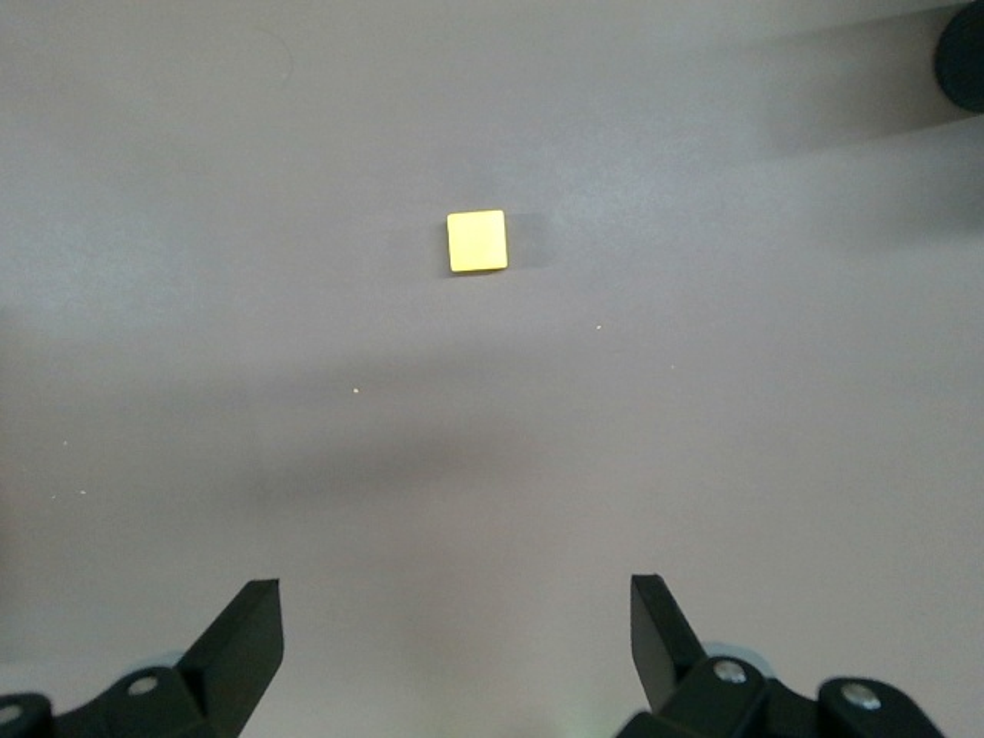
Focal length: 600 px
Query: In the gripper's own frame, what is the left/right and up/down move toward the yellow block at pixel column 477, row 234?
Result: 0.002 meters to the left / 0.137 meters up
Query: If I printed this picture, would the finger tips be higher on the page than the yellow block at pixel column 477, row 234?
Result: no
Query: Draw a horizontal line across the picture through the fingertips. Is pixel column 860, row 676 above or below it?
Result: below
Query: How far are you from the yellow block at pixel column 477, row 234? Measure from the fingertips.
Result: 0.402 meters
